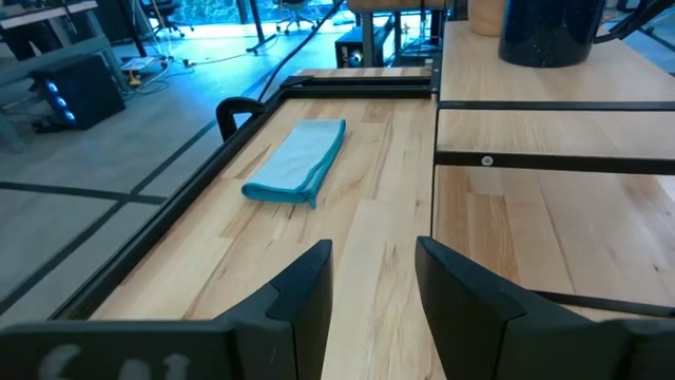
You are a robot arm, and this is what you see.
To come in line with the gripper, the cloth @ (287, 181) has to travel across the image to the right.
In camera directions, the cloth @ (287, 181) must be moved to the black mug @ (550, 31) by 274 millimeters to the right, 140 millimeters up and 134 millimeters back.
